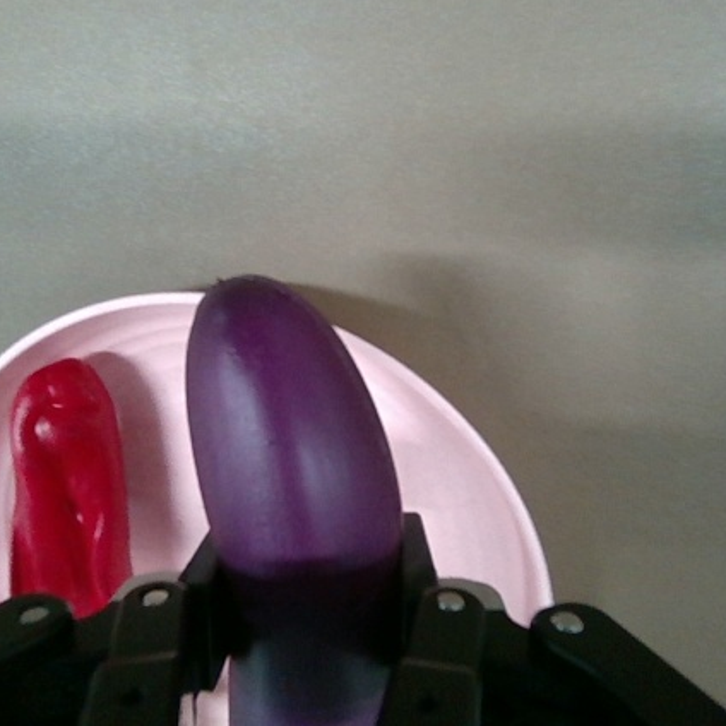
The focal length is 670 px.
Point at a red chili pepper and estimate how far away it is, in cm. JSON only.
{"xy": [69, 487], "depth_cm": 19.3}
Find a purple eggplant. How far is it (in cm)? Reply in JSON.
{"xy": [288, 435], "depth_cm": 11.2}
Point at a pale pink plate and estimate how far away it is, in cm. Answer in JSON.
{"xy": [475, 478], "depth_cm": 18.6}
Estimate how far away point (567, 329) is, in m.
0.187
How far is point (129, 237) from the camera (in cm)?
20.5
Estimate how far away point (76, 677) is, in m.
0.105
